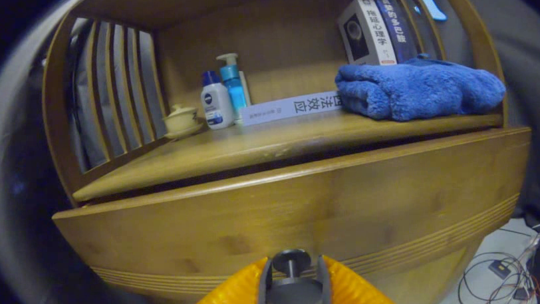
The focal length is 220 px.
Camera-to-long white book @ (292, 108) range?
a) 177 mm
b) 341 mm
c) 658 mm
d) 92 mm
b
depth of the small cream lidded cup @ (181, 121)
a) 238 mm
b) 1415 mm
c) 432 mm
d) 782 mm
c
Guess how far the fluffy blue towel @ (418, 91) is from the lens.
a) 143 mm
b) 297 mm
a
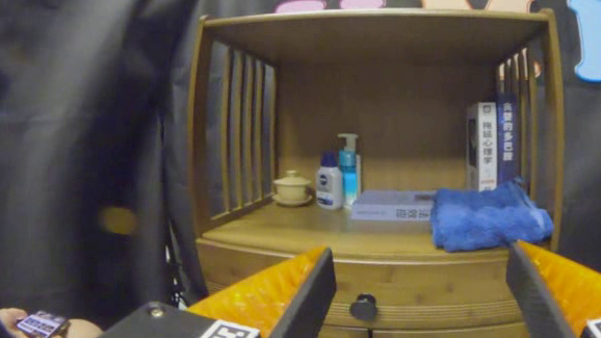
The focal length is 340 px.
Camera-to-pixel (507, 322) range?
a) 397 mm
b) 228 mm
a
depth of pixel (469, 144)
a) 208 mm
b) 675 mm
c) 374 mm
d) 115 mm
b
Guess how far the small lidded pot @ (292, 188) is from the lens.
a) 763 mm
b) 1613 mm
a
